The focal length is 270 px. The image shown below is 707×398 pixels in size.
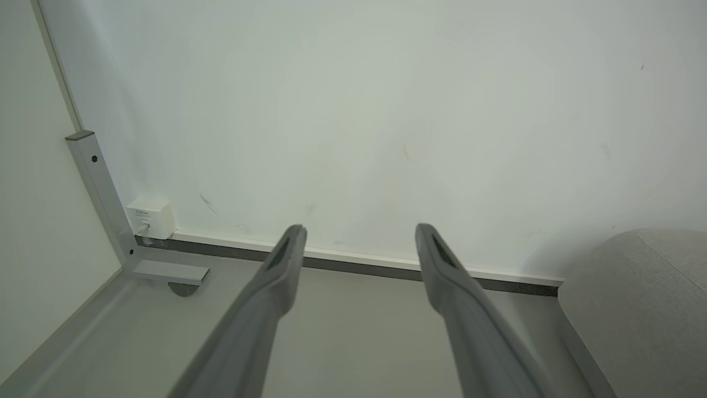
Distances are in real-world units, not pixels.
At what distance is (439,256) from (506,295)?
0.803 meters

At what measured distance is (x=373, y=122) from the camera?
53.9 centimetres

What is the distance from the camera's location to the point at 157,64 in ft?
1.656

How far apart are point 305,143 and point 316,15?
0.229m

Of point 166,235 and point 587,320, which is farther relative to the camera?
point 166,235

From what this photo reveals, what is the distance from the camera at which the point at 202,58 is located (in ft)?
1.629

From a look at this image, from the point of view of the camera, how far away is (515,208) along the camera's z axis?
0.622 metres

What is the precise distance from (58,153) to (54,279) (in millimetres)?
213

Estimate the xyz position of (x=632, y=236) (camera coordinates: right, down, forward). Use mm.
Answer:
(533, 48, 488)

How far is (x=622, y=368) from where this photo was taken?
1.420 feet

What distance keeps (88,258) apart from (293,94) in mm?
504

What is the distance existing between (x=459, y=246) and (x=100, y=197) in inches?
30.85

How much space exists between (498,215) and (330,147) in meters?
0.425

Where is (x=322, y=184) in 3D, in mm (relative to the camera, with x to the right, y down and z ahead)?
(-71, -61, 619)

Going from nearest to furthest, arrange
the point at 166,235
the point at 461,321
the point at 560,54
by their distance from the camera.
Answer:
1. the point at 461,321
2. the point at 560,54
3. the point at 166,235

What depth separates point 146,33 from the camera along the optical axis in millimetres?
478

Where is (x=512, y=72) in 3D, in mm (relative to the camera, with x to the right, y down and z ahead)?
(289, -254, 478)

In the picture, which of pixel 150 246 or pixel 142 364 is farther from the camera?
pixel 150 246

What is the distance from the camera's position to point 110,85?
52.9 cm

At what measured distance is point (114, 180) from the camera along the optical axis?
2.105 ft

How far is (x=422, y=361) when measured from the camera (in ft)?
1.859

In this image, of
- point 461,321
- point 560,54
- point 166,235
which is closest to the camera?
point 461,321
